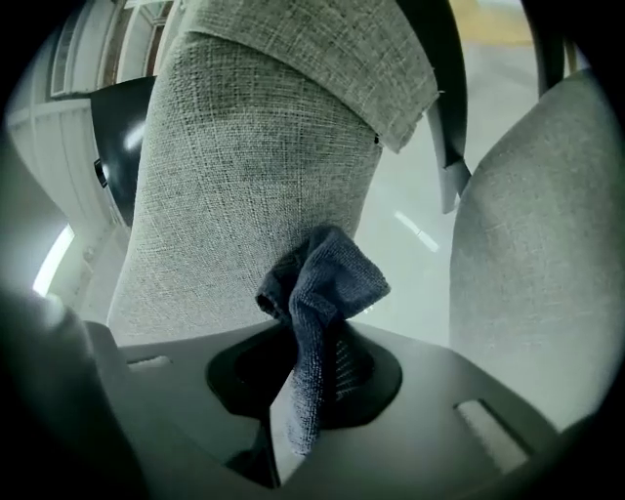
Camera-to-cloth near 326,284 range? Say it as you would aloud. Three inches
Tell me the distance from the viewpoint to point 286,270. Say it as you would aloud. Three inches
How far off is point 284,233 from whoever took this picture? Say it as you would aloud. Three inches
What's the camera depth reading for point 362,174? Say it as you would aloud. Three inches
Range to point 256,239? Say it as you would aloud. Three inches
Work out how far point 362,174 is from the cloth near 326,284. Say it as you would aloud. Three inches
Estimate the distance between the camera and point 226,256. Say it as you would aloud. Three inches
